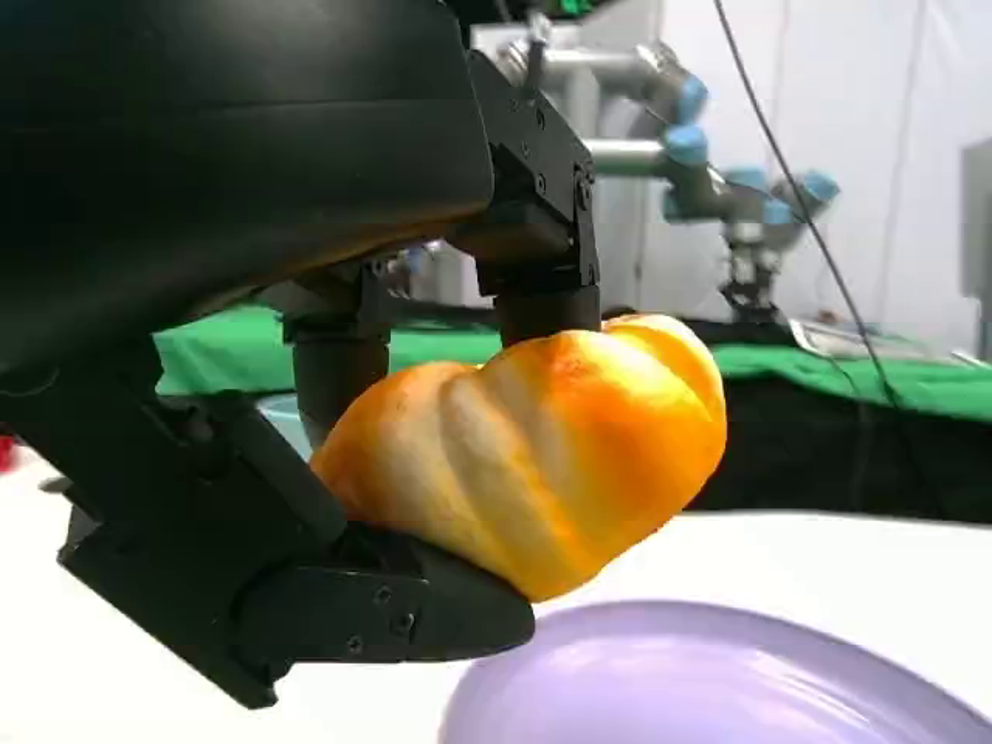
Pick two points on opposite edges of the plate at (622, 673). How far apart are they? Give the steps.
True span ~ 18.2 cm
Opposite edges: (467, 672), (910, 672)
Apparent span = 910 - 467 = 443 px
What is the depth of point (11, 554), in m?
0.375
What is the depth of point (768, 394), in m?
0.780
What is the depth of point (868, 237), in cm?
181.1
